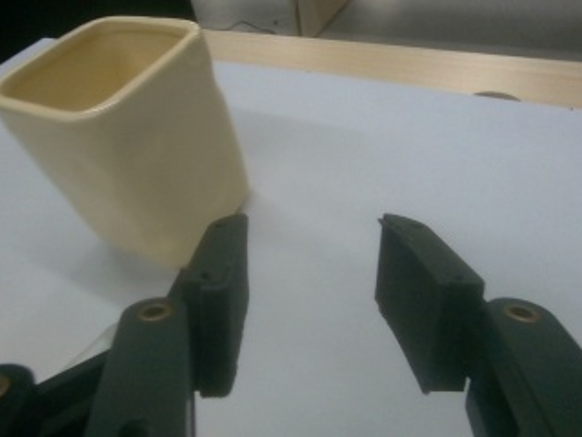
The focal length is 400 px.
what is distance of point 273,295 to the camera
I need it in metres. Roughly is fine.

0.21

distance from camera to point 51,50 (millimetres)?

196

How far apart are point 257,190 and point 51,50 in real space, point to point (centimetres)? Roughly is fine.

14

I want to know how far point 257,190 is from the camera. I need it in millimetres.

267

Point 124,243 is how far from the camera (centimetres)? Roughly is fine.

23

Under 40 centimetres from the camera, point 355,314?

Yes.

